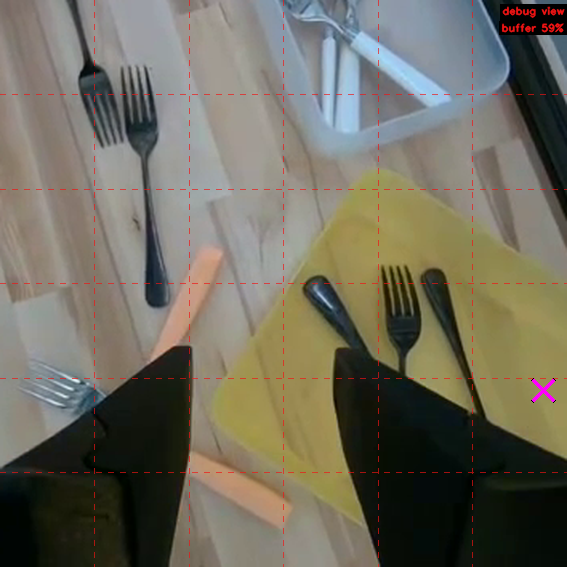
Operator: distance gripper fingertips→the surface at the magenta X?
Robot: about 33.3 centimeters
